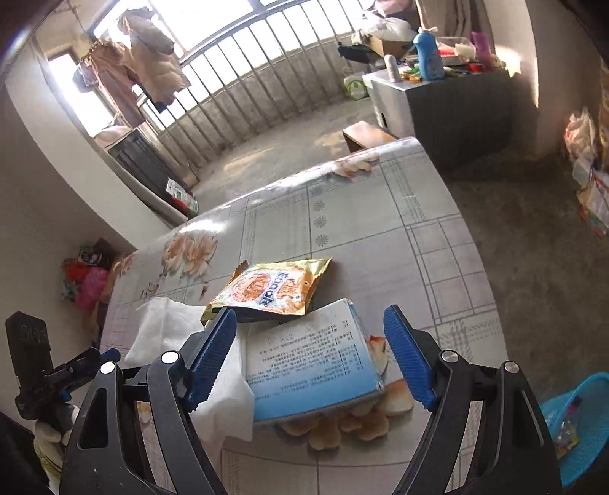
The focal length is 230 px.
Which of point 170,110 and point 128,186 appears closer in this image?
point 128,186

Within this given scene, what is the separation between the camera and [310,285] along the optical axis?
0.570ft

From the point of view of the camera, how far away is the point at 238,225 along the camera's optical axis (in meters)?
0.297

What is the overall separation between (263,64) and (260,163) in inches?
37.41

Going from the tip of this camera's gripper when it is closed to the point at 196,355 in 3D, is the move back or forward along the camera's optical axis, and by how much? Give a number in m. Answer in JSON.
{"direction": "back", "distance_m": 0.058}

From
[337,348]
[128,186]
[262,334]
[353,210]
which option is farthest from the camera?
[128,186]

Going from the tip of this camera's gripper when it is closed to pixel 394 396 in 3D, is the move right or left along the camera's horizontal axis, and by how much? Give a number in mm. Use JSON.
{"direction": "right", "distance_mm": 53}

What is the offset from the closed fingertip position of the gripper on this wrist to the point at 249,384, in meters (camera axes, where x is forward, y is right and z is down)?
(0.003, -0.041, 0.049)

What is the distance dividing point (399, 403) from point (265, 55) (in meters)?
2.207

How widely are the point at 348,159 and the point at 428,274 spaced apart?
178 mm

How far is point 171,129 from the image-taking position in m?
1.847

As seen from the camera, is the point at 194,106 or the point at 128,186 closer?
the point at 128,186

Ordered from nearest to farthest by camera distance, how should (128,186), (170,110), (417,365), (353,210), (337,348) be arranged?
(417,365) < (337,348) < (353,210) < (128,186) < (170,110)

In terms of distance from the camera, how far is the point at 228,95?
1.682 meters

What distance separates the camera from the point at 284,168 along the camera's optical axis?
1370 millimetres

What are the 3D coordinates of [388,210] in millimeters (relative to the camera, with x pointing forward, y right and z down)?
(211, 73, -39)

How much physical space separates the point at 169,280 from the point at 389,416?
32.5cm

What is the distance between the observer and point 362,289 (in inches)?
7.08

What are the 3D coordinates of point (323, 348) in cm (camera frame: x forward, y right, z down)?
(13.1, 0.8, 5.6)

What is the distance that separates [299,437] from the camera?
13.0 cm

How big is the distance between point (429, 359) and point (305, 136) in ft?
5.579

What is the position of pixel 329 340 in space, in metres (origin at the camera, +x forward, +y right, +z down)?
(0.133, 0.011, 0.052)

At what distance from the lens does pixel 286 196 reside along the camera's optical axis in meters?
0.284

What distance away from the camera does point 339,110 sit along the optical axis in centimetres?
161.3

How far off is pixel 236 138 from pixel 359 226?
225.9 centimetres

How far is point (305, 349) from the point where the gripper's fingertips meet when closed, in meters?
0.023

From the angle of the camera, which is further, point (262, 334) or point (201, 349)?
point (262, 334)
